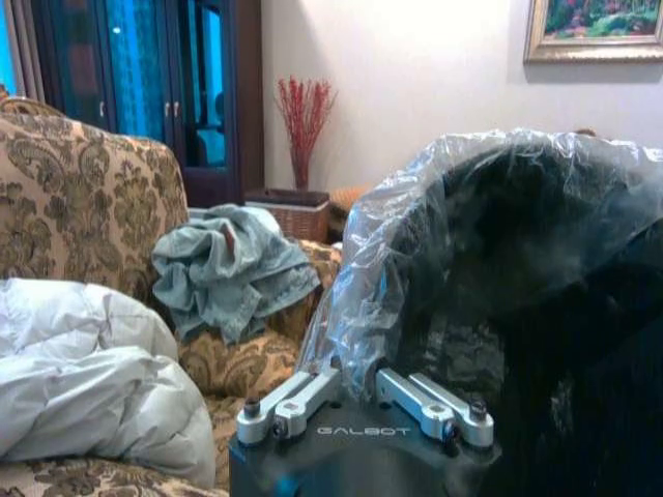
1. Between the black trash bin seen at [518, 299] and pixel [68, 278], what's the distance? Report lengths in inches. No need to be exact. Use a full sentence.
The straight-line distance between the black trash bin seen at [518, 299] and pixel [68, 278] is 43 inches.
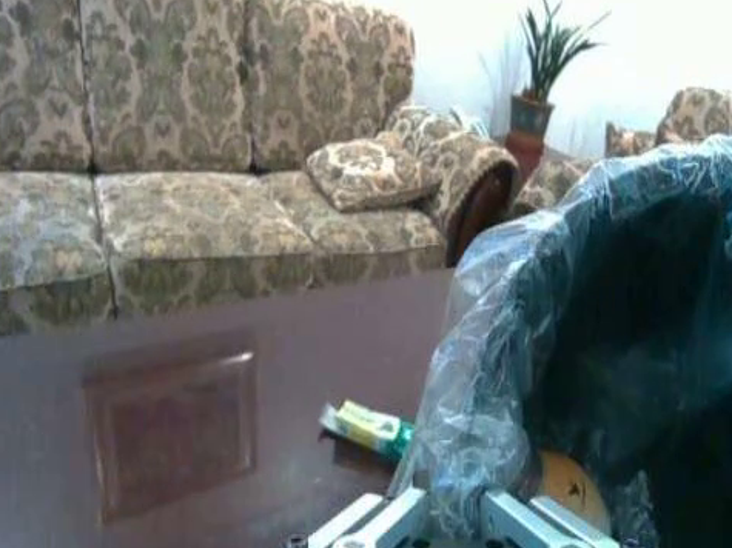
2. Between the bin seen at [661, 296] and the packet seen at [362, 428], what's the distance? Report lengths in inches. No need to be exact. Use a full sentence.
The straight-line distance between the bin seen at [661, 296] and the packet seen at [362, 428] is 24 inches.
